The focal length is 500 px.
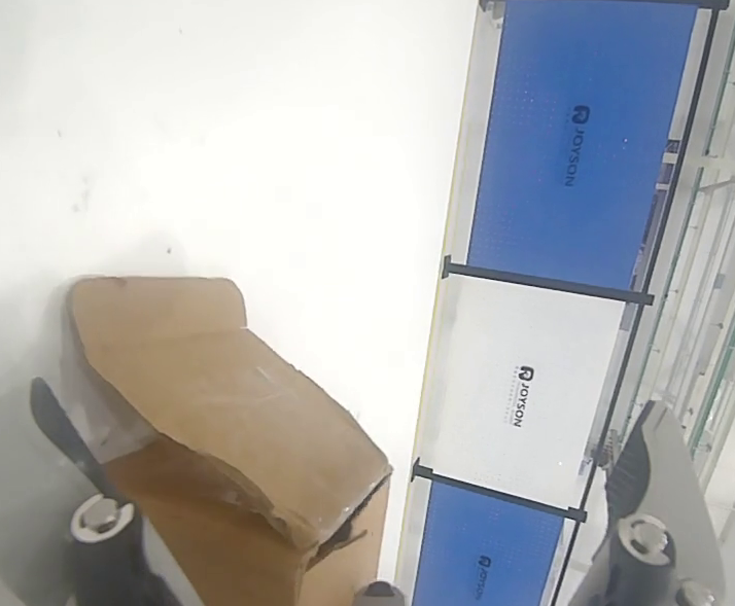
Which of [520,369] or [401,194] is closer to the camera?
[401,194]

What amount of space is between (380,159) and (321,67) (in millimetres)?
89

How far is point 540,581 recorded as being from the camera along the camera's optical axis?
3.233m

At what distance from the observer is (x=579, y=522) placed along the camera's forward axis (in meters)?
3.081

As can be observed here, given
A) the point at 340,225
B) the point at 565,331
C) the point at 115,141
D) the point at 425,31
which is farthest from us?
the point at 565,331

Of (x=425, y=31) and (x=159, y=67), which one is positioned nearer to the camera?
(x=159, y=67)

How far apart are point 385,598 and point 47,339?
0.431 ft

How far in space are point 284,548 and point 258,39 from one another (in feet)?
0.593

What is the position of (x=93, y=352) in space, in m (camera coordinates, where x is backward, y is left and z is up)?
(-0.142, 0.078, -0.014)

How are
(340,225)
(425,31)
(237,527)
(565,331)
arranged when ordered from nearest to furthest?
(237,527), (340,225), (425,31), (565,331)

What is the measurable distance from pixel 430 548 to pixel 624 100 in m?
3.191

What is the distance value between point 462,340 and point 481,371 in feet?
0.809

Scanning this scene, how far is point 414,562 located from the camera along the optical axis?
11.884ft

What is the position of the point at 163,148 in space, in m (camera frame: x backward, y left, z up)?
(-0.165, 0.064, 0.048)

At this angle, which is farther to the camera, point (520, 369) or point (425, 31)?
point (520, 369)

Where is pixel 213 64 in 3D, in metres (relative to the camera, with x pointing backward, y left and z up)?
(-0.181, 0.052, 0.080)

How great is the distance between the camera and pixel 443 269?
3.327m

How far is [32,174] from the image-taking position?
0.128m

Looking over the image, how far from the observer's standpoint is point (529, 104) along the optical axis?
115.96 inches

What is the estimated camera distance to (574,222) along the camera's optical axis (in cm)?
290.1

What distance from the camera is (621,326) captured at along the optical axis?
2886 millimetres

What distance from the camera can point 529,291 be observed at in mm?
3058

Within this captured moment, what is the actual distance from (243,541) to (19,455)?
57 millimetres
